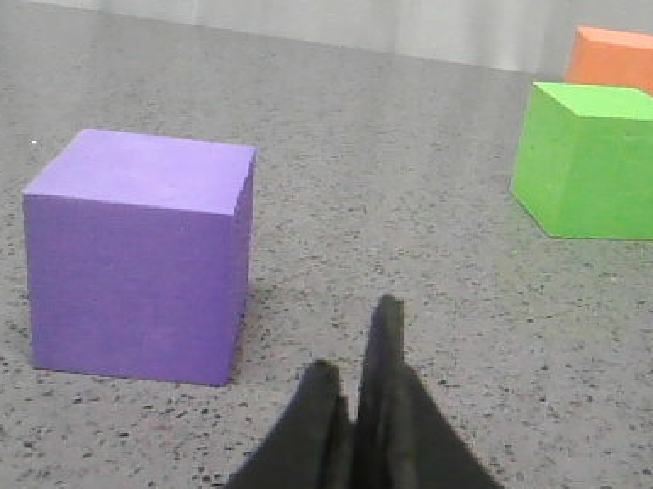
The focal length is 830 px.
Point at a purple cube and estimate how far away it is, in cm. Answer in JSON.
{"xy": [141, 255], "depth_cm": 24.4}
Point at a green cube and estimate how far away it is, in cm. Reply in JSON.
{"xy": [601, 160], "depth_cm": 39.2}
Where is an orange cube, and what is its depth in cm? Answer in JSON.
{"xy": [623, 60], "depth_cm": 57.5}
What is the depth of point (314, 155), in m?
0.473
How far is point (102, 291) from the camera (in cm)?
24.9
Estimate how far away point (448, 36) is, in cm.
74.3
